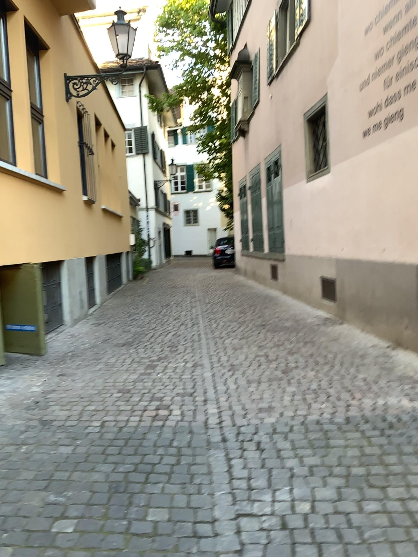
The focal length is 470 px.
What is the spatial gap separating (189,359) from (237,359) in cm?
51

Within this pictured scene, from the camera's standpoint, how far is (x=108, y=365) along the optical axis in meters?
4.72

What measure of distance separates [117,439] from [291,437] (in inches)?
44.6

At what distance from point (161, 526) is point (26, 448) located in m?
1.19

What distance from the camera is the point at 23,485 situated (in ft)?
8.06

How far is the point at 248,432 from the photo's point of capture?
3.13 meters

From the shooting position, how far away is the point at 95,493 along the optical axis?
2383mm

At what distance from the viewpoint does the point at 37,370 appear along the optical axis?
455 cm

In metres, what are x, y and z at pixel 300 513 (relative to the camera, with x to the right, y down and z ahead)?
(0.44, 1.14, 2.20)

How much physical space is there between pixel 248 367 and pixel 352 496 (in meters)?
2.24

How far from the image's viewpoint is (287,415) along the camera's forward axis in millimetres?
3396

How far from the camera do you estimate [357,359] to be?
4.53 metres

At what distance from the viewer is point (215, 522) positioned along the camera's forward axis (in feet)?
7.14

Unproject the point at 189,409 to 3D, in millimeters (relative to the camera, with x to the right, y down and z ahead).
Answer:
(-143, 1051, 3584)

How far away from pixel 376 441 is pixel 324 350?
2.03 meters

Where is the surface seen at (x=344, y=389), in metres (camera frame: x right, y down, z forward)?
(1.10, 0.95, 3.79)

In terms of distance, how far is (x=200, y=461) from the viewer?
2764 mm
